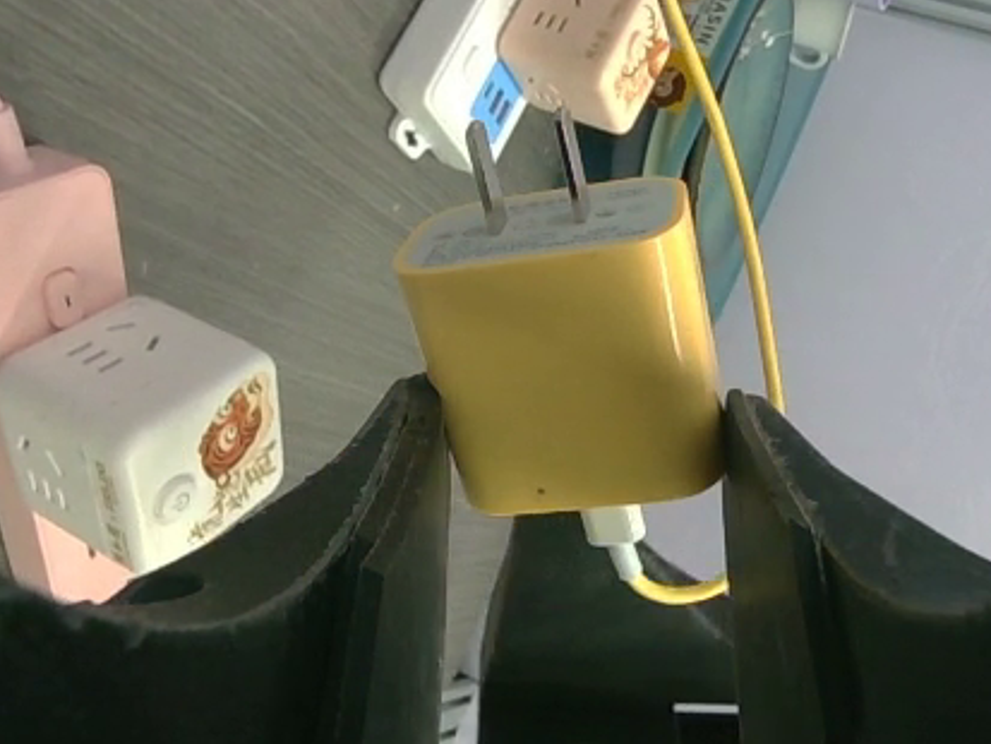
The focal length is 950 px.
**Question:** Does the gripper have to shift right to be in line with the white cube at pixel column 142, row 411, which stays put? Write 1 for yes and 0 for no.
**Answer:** 0

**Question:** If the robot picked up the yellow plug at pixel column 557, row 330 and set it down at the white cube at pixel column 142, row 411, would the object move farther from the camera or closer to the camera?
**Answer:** farther

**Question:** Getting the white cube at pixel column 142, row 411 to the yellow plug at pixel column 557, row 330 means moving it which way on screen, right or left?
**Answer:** right

